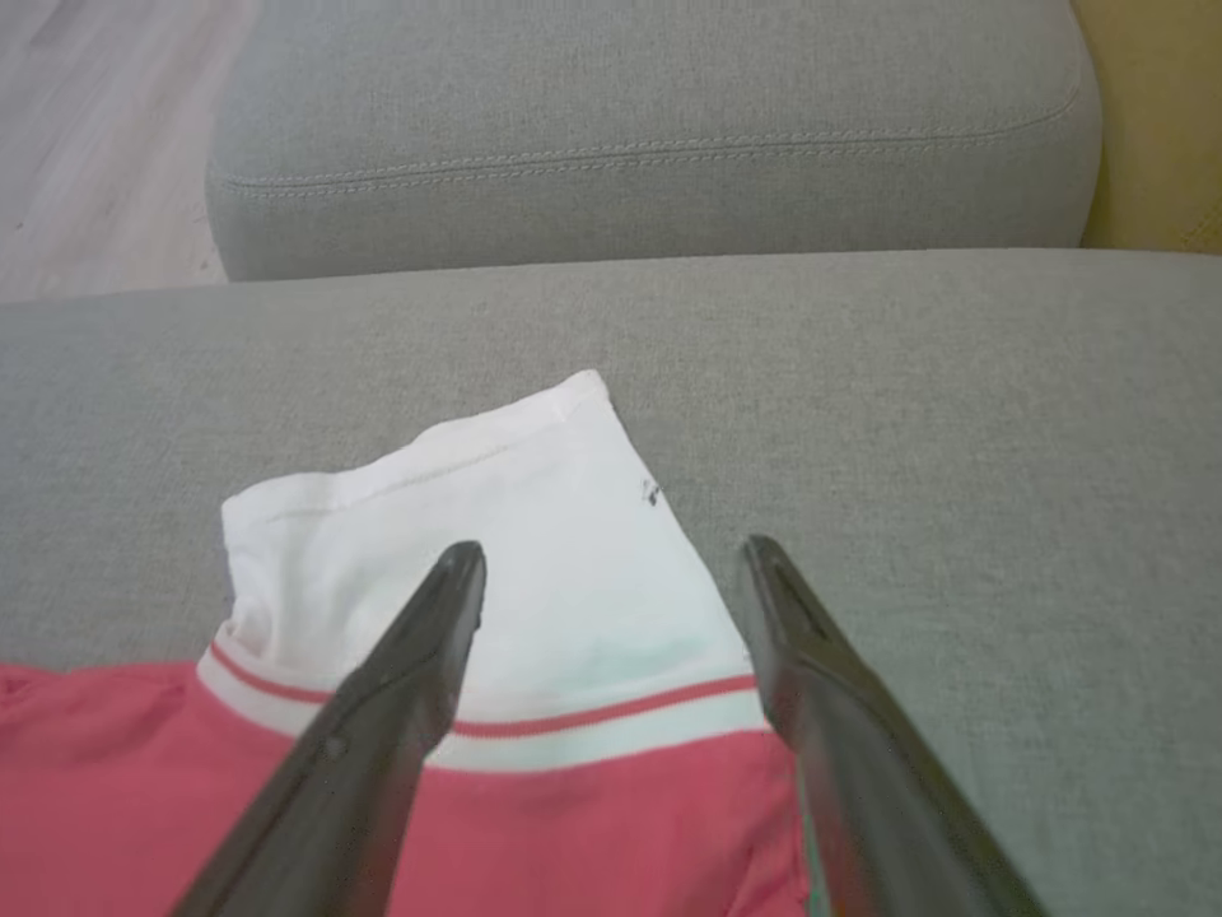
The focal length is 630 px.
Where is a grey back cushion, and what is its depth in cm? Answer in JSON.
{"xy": [652, 127], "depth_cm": 33.8}
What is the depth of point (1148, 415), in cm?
20.0
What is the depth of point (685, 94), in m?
0.336
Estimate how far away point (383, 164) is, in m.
0.364
